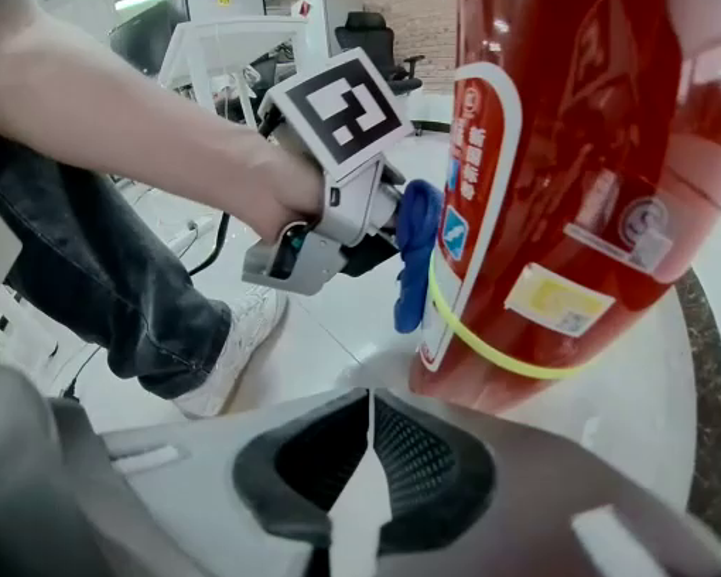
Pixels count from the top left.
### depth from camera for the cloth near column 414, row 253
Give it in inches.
6.1 inches

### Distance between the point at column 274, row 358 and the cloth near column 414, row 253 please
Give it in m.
0.291 meters

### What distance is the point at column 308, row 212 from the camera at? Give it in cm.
14.1 centimeters

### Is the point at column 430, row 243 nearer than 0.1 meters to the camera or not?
No

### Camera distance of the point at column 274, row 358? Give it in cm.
33.3 centimeters

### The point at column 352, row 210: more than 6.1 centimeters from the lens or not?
Yes

